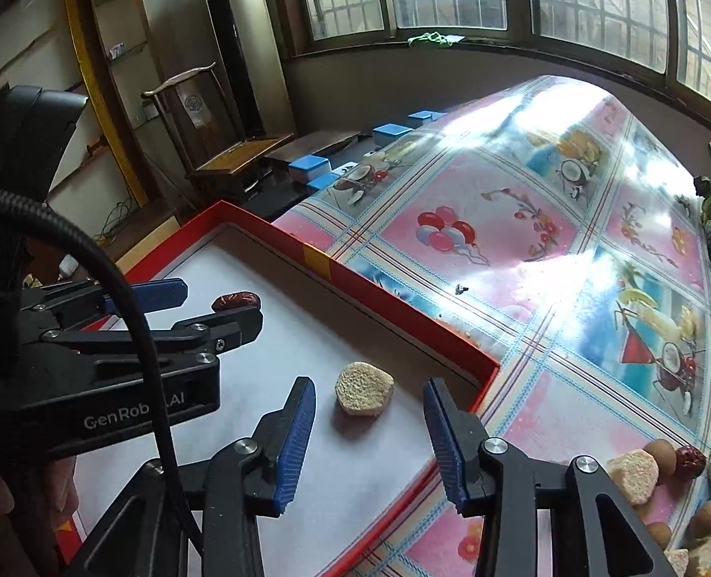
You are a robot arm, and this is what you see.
- Which of the point at x=350, y=448 and the point at x=345, y=87 is at the greater distance from the camera?
- the point at x=345, y=87
- Which of the point at x=515, y=537 and the point at x=371, y=391 is at the greater distance from the camera?
- the point at x=371, y=391
- Which of the point at x=414, y=256 and the point at x=339, y=170 is at the greater distance from the camera?
- the point at x=339, y=170
- what's the real distance the point at x=345, y=87 to the point at x=350, y=448
- 1695 mm
- What distance is the point at x=585, y=312 from the camera at?
- 168 mm
